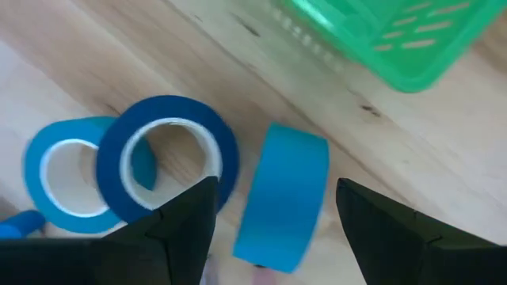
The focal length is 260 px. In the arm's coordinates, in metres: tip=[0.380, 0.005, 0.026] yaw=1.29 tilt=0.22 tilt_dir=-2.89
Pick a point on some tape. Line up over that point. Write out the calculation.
Tape: at (283, 194)
Where the gripper would land: (278, 187)
Error right in the picture ≈ 0.002 m
Error up in the picture ≈ 0.001 m
Picture right, in the arm's axes = (cos(yaw), sin(yaw)) = (cos(1.29), sin(1.29)) = (0.277, 0.961)
Picture up, in the arm's axes = (-sin(yaw), cos(yaw)) = (-0.961, 0.277)
Move = error right × picture right + error up × picture up = 0.002 × (0.277, 0.961) + 0.001 × (-0.961, 0.277) = (0.000, 0.002) m
Target = tip + move = (0.380, 0.005) + (0.000, 0.002) = (0.380, 0.007) m
Length of the move = √(0.000² + 0.002²) = 0.002 m
Lined up before the move (within 0.02 m)? 0.002 < 0.02, so yes
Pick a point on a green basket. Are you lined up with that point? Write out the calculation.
Green basket: at (396, 36)
Where the gripper would land: (278, 187)
Error right in the picture ≈ 0.049 m
Error up in the picture ≈ 0.064 m
Picture right, in the arm's axes = (cos(yaw), sin(yaw)) = (cos(1.29), sin(1.29)) = (0.277, 0.961)
Picture up, in the arm's axes = (-sin(yaw), cos(yaw)) = (-0.961, 0.277)
Move = error right × picture right + error up × picture up = 0.049 × (0.277, 0.961) + 0.064 × (-0.961, 0.277) = (-0.048, 0.065) m
Target = tip + move = (0.380, 0.005) + (-0.048, 0.065) = (0.332, 0.070) m
Length of the move = √((-0.048)² + 0.065²) = 0.081 m
Lined up (within 0.02 m)? 0.081 ≥ 0.02, so no
